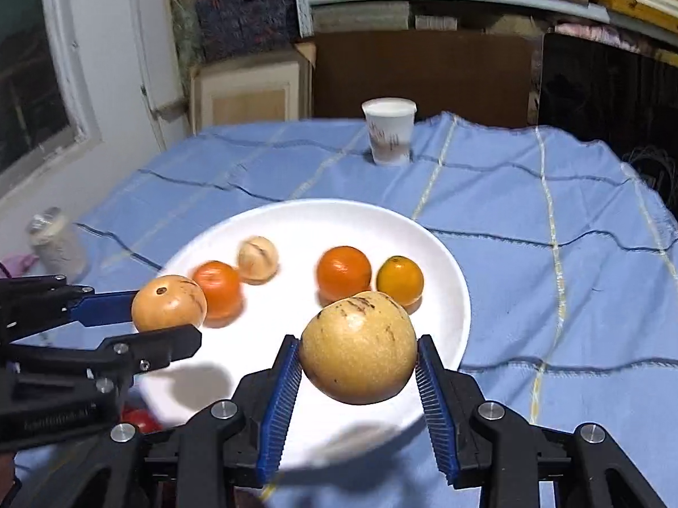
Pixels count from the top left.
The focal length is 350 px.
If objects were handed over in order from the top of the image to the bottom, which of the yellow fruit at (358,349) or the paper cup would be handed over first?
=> the paper cup
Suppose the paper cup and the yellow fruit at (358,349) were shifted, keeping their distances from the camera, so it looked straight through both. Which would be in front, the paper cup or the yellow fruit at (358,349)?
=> the yellow fruit
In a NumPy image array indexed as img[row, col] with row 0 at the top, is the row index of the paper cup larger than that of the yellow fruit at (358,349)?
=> no
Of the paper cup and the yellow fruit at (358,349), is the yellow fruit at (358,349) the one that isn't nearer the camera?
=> no
